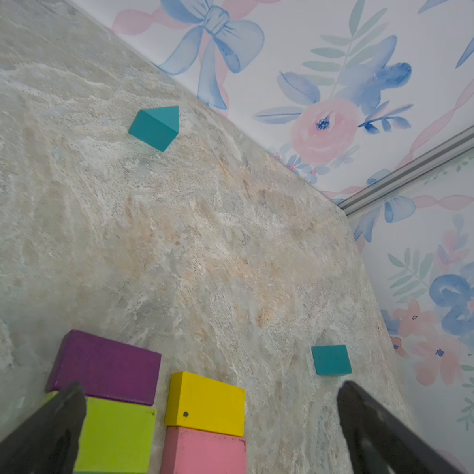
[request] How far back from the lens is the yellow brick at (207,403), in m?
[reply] 0.185 m.
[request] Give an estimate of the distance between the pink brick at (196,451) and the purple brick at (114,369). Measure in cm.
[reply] 7.2 cm.
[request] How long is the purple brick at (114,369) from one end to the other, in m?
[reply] 0.060 m.
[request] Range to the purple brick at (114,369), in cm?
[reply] 15.6 cm.
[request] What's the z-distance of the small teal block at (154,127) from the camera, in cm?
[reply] 26.0 cm.
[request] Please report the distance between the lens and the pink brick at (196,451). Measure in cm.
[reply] 16.7 cm.
